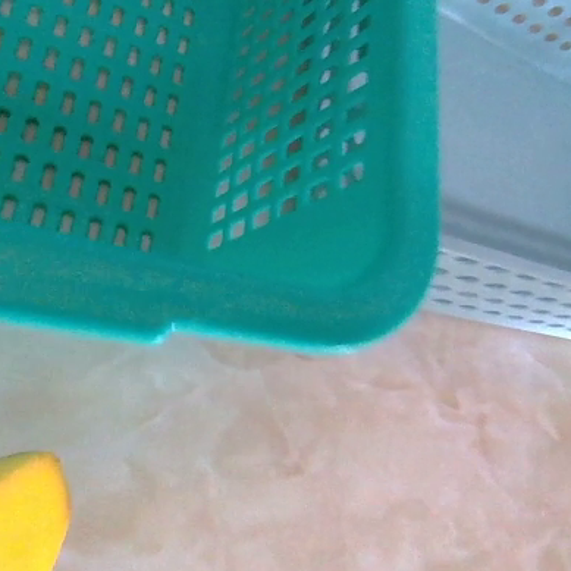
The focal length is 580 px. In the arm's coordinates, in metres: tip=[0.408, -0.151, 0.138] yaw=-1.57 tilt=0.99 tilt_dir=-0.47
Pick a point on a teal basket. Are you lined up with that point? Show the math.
Teal basket: pixel (162, 122)
Spot straight below the gripper: (141, 494)
Error right in the picture ≈ -0.013 m, after correcting for the viewing angle (in raw pixels, the point is right of the landing spot)
Error up in the picture ≈ 0.135 m
Picture right, in the arm's axes = (cos(yaw), sin(yaw)) = (cos(-1.57), sin(-1.57)) = (0.001, -1.000)
Picture up, in the arm's axes = (-sin(yaw), cos(yaw)) = (1.000, 0.001)
Move = error right · picture right + error up · picture up = -0.013 · (0.001, -1.000) + 0.135 · (1.000, 0.001) = (0.135, 0.013) m
Target = tip + move = (0.408, -0.151) + (0.135, 0.013) = (0.543, -0.138) m
Distance to move = √(0.135² + 0.013²) = 0.136 m
Lined up (within 0.02 m)? 0.136 ≥ 0.02, so no
